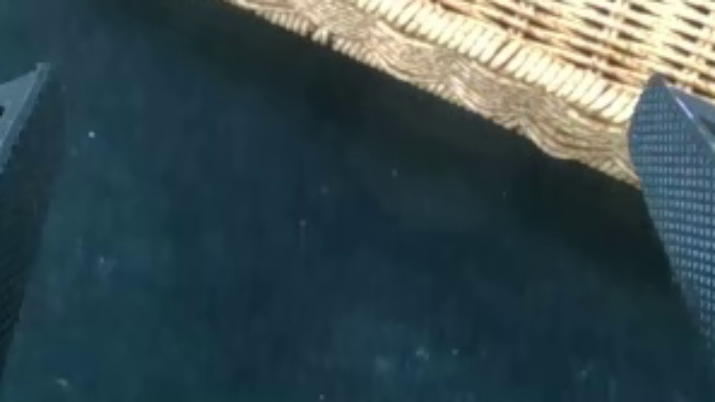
### Quick one: depth of the point at 672,191? Give it in cm.
approx. 11.8 cm

### Could you estimate how far the point at 107,46 is from the camera? Give it in cm.
approx. 27.5 cm

### At what distance from the camera does the point at 456,246 appear? Give it in cm.
approx. 25.7 cm

### distance from camera to the point at 249,92? Give it in cm.
approx. 26.9 cm

### Depth of the point at 338,275 from the viewer? Give it in cm.
approx. 25.9 cm

### distance camera the point at 528,172
Give it in cm.
approx. 25.8 cm

